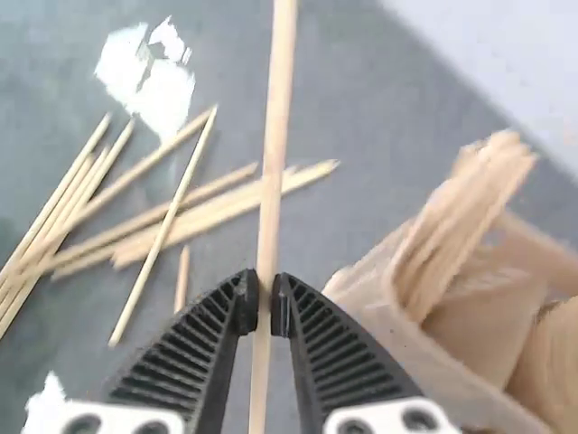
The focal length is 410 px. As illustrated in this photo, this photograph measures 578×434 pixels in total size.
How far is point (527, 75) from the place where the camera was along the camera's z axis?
0.391 metres

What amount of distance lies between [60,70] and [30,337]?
214 millimetres

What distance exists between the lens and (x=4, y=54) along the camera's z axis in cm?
33.4

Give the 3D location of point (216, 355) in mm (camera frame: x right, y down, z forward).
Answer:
(-18, 31, 92)

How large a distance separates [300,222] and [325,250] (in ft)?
0.102

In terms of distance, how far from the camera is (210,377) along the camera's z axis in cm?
8.6

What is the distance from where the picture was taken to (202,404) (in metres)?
0.079

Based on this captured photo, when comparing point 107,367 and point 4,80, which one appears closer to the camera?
point 107,367

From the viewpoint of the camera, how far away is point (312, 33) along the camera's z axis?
1.347 ft

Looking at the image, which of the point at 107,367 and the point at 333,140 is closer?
the point at 107,367

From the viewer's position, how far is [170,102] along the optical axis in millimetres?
351

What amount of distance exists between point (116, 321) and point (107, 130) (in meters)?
0.152

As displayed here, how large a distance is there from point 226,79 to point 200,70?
2.4 centimetres

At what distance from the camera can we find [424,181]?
37.7 centimetres

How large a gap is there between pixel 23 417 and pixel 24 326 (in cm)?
5.6

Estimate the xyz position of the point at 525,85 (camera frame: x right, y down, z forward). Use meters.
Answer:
(0.222, -0.129, 0.399)

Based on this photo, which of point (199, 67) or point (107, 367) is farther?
point (199, 67)

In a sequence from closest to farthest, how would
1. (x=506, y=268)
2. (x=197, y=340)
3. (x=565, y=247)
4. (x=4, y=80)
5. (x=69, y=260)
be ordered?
1. (x=197, y=340)
2. (x=506, y=268)
3. (x=69, y=260)
4. (x=4, y=80)
5. (x=565, y=247)

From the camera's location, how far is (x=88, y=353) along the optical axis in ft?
0.891

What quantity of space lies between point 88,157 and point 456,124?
33.7cm

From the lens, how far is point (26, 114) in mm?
321

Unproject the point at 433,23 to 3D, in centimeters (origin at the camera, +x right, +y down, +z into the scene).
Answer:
(14.0, -19.9, 42.2)

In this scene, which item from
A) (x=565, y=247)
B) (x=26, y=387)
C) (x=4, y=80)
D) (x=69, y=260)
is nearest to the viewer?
(x=26, y=387)
